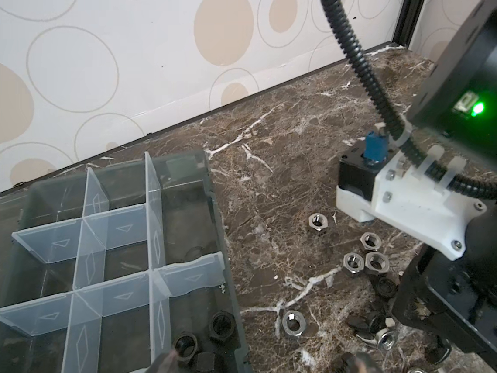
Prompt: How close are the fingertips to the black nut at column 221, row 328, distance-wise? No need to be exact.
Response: That's about 19 centimeters.

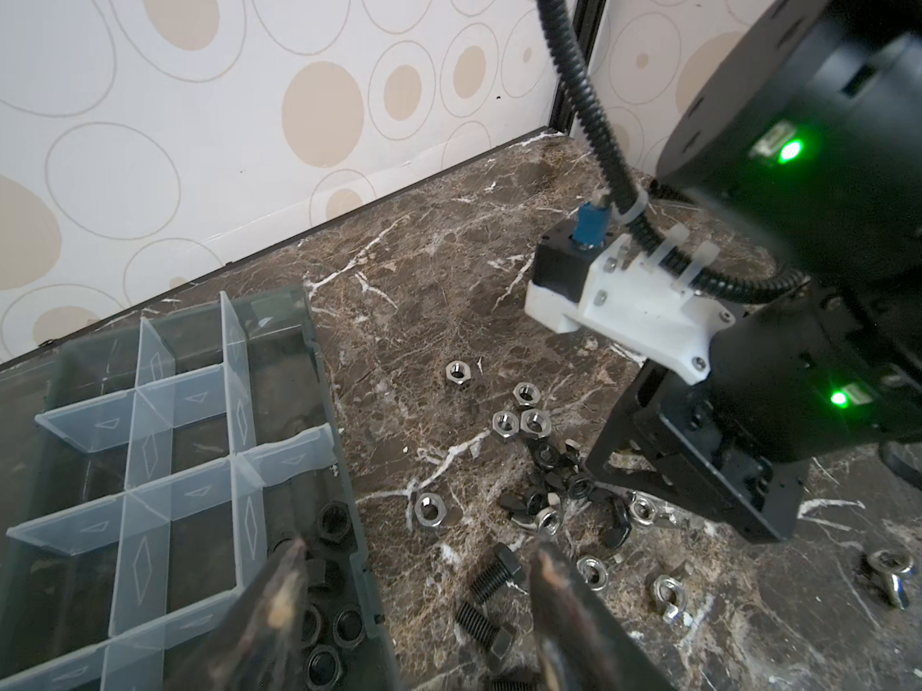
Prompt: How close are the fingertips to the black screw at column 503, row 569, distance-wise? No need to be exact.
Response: That's about 18 centimeters.

